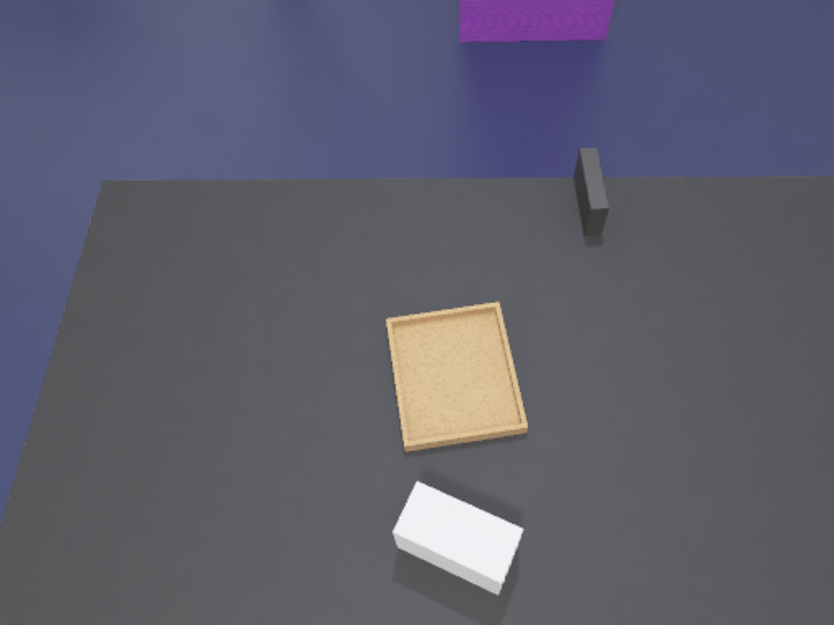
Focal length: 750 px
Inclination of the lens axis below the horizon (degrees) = 61
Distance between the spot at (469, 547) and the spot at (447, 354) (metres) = 0.17
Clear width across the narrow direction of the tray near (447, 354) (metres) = 0.09
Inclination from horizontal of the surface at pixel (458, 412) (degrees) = 0
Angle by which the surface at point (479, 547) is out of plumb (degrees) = 90
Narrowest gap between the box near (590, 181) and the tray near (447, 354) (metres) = 0.11
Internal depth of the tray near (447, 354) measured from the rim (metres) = 0.01
